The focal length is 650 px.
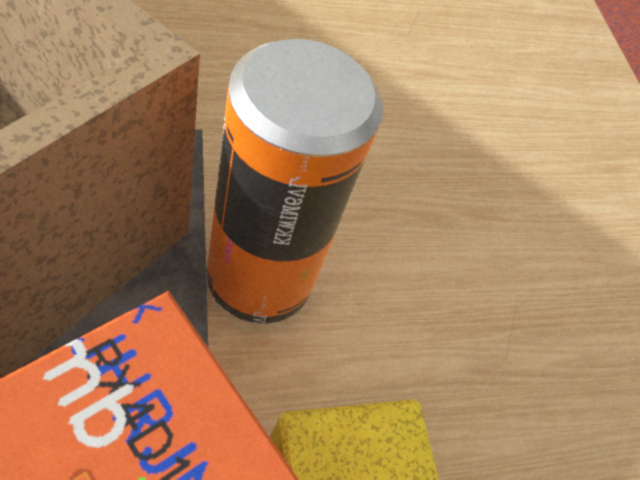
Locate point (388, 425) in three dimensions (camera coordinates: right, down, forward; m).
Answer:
(0.027, 0.074, 0.256)

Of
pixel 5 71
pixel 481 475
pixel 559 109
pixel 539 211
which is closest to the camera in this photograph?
pixel 481 475

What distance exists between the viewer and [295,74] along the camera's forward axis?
0.710 ft

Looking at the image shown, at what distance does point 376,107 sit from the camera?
217 mm

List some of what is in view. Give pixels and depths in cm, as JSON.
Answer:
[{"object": "can", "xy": [286, 173], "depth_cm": 21.3}]

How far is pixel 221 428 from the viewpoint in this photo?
0.106 meters

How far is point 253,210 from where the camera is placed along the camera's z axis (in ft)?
0.771

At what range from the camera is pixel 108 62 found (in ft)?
0.821

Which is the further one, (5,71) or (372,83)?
(5,71)

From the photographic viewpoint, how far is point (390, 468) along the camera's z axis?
0.247m

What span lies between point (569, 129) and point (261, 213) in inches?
11.26

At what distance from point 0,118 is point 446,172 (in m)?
0.253

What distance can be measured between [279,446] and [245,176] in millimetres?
107

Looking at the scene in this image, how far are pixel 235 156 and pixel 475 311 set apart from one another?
0.582 ft

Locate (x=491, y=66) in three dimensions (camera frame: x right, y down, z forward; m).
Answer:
(0.121, -0.123, 0.457)

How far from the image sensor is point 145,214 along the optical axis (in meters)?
0.279

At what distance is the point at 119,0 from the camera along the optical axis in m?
0.239

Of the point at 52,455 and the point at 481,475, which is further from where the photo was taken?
the point at 481,475
